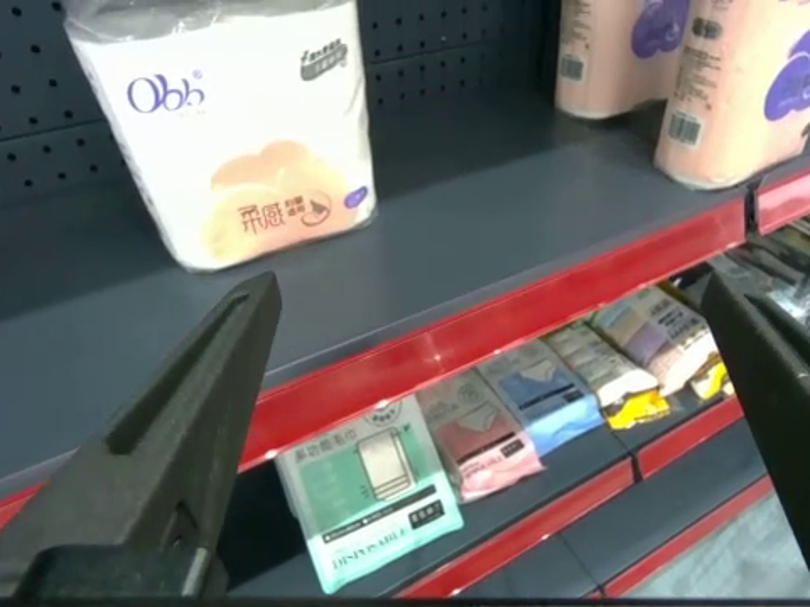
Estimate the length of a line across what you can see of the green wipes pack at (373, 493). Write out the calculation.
True size ≈ 17.4 cm
Endpoints: (301, 522), (441, 466)
Apparent size = √((441 - 301)² + (522 - 466)²) = 151 px
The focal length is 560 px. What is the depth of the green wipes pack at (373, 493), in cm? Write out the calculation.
Depth = focal length × true size / apparent size = 560 × 17.4 / 151 = 64.5 cm
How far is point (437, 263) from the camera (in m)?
0.40
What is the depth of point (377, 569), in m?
0.65
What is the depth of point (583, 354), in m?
0.85
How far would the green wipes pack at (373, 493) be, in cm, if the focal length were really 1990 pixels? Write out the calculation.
Depth = focal length × true size / apparent size = 1990 × 17.4 / 151 = 229.3 cm
